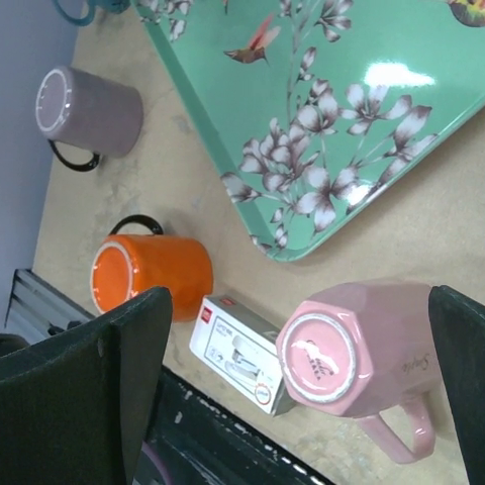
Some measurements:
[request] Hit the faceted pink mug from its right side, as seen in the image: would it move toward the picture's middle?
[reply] Yes.
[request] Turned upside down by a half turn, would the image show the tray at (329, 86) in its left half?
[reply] Yes.
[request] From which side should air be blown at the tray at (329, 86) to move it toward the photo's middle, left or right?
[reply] Right.
